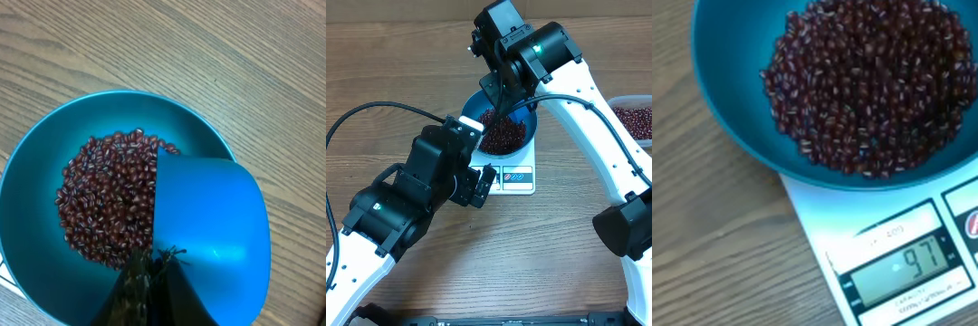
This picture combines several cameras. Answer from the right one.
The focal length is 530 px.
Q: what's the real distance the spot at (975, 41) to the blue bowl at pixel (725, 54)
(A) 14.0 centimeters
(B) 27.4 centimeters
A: A
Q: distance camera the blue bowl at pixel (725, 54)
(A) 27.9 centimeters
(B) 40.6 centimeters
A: A
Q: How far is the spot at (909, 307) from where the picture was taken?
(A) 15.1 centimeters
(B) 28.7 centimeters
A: B
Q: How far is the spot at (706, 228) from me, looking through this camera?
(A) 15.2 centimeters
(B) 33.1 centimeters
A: B
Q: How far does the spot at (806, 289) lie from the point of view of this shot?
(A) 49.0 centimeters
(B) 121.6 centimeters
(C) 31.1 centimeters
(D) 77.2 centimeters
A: C
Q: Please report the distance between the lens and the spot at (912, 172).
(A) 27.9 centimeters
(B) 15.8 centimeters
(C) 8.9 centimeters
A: A
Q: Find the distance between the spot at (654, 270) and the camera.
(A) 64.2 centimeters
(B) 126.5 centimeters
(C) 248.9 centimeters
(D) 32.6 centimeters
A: D
